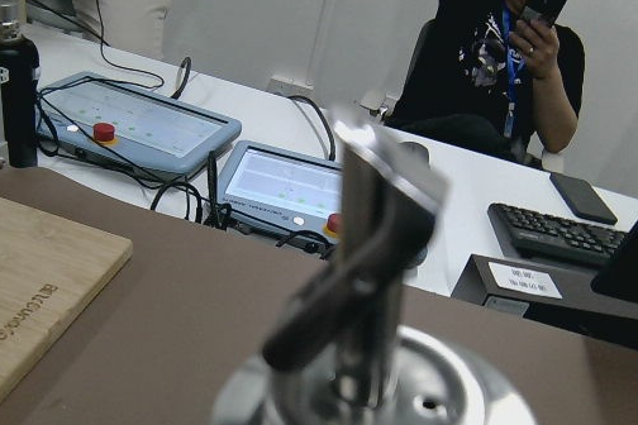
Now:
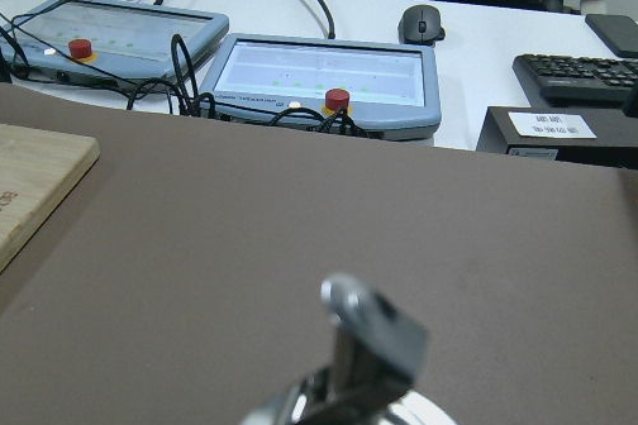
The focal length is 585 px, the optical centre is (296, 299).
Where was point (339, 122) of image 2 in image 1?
hidden
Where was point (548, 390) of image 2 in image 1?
out of view
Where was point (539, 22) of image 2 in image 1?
[511, 173]
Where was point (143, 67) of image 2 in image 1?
[160, 159]
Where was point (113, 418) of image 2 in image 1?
out of view
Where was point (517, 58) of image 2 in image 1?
[491, 206]
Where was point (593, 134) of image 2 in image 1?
[559, 294]
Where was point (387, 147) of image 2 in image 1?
hidden
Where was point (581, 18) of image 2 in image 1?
[546, 175]
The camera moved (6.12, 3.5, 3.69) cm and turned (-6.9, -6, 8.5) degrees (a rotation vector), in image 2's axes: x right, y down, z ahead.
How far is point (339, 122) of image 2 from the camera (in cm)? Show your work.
Same point in image 1: hidden, so can't triangulate
Estimated depth ≈ 60.0 cm
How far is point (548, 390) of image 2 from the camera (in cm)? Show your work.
Same point in image 1: out of view, so can't triangulate
Estimated depth ≈ 32.7 cm
